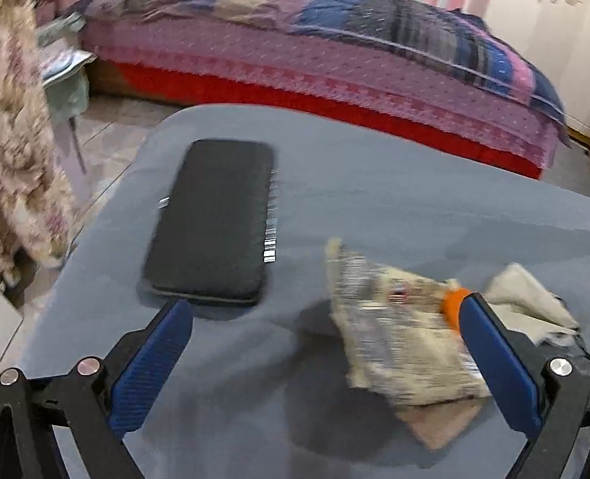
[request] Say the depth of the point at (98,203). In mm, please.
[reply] 905
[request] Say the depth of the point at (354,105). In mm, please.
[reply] 1043
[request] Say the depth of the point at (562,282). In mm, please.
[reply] 232
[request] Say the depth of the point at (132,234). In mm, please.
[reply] 225
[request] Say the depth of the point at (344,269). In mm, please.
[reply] 173
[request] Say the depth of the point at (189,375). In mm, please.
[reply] 160
